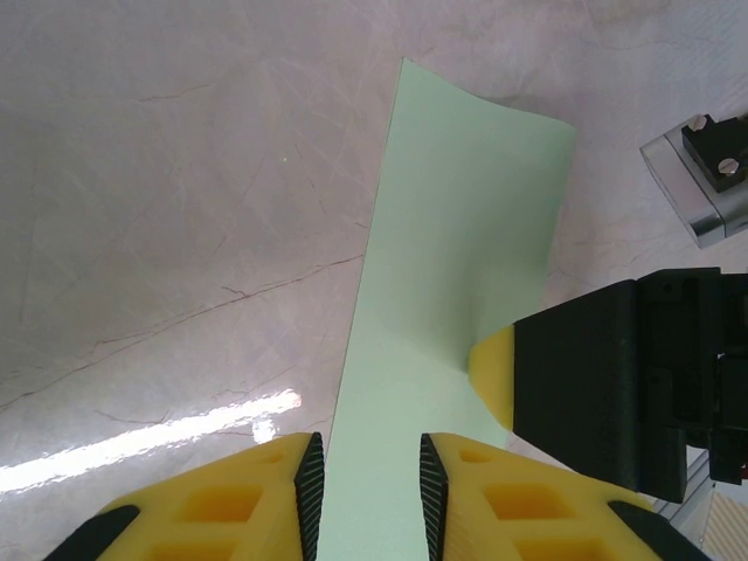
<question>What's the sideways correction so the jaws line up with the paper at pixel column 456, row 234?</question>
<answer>3 centimeters right.</answer>
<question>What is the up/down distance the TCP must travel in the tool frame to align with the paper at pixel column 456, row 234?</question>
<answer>1 centimeter up.</answer>
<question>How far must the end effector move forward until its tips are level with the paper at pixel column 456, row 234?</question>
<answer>About 10 centimeters.</answer>
